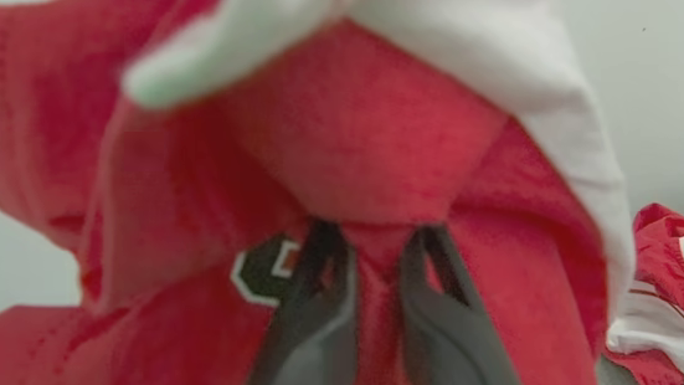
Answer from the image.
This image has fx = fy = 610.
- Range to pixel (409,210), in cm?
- Close to 9.9 centimetres.
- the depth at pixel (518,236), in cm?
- About 11.4 centimetres.
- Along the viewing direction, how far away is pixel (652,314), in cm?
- About 48.6 centimetres.
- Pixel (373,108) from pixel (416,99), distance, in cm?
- The distance is about 0.7 centimetres.
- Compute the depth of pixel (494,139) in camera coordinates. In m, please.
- Approximately 0.103 metres.
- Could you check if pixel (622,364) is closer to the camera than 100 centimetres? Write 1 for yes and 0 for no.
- 1
